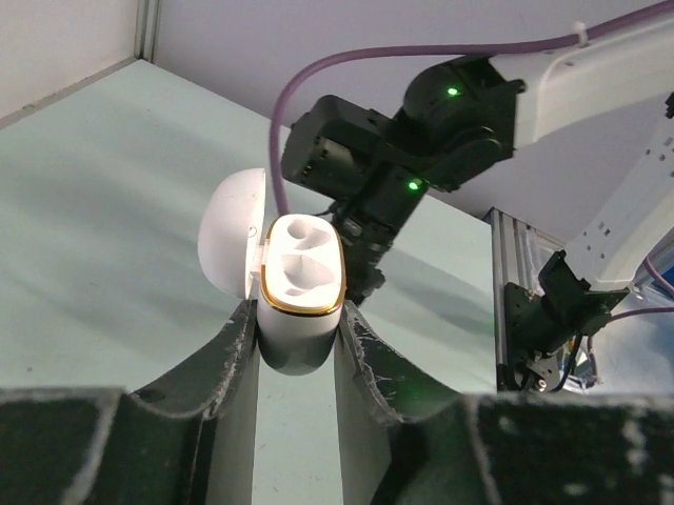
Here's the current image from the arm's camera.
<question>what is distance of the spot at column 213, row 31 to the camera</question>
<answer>0.792 metres</answer>
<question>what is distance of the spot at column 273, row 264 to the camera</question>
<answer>0.116 metres</answer>
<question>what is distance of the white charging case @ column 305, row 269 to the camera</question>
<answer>0.119 metres</answer>
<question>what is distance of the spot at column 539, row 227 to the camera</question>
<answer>0.892 metres</answer>
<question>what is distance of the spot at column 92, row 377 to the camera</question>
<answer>0.384 metres</answer>
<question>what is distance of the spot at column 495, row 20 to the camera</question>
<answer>0.700 metres</answer>
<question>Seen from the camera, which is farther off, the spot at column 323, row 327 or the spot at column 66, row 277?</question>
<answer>The spot at column 66, row 277</answer>
